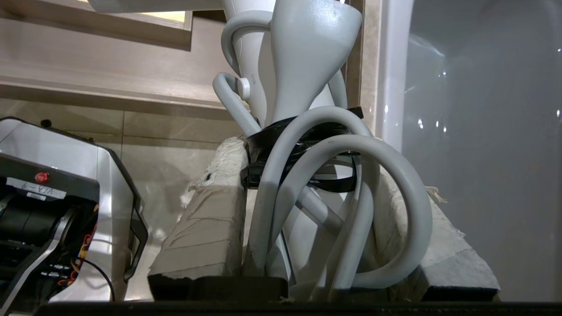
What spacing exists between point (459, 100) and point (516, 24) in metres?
0.282

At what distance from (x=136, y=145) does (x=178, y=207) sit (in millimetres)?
255

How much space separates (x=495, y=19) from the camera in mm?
907

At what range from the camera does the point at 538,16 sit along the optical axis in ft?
2.800

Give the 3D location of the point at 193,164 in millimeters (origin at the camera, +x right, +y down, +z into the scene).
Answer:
(-322, 22, 1020)

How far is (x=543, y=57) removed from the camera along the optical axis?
33.55 inches

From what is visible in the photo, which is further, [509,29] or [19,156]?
[509,29]

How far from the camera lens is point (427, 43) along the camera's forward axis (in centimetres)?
105.5

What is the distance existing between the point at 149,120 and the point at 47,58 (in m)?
0.330

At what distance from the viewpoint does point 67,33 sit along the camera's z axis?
0.673m

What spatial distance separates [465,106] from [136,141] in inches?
46.68

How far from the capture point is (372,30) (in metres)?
0.622

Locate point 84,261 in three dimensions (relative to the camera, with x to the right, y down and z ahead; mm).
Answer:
(-526, 274, 744)

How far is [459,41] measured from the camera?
103.0 cm

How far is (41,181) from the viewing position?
0.718 m

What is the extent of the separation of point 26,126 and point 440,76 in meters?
1.331

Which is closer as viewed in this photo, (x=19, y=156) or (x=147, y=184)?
(x=19, y=156)

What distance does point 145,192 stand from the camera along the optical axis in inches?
37.90

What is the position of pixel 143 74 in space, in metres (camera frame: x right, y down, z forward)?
(-0.367, -0.220, 0.739)

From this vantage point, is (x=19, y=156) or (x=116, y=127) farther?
(x=116, y=127)

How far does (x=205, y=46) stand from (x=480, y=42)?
3.073ft
